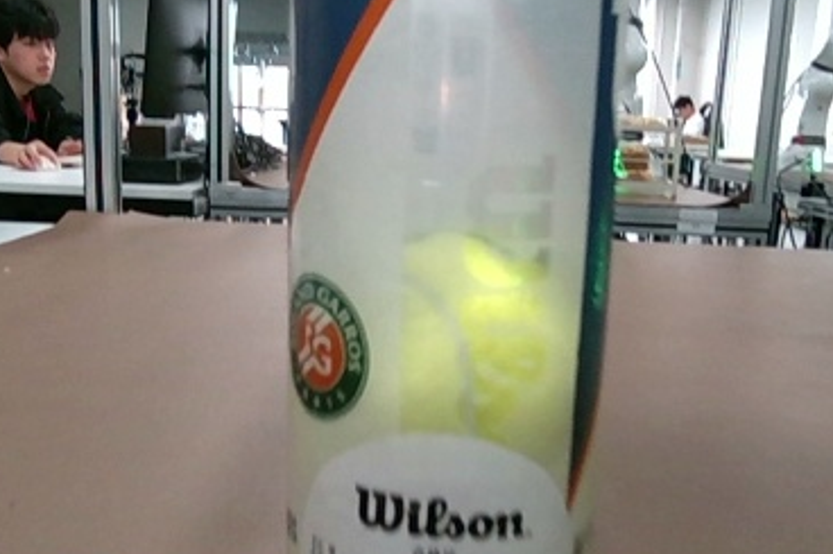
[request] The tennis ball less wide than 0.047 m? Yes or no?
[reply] Yes
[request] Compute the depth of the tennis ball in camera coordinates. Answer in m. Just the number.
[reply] 0.173
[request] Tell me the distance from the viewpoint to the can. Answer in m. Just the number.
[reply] 0.158
